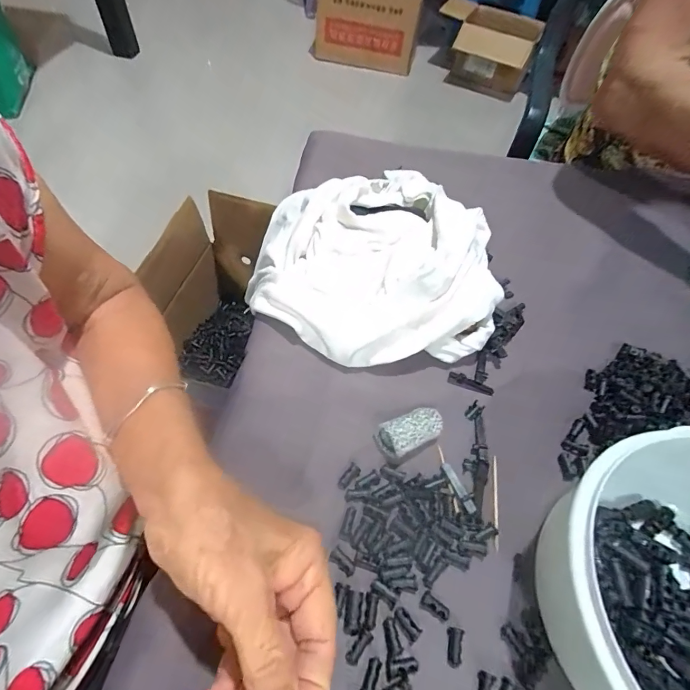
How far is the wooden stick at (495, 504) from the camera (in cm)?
26.7
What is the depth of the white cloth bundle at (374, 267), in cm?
35.9
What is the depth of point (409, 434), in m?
0.277
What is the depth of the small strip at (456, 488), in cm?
26.9
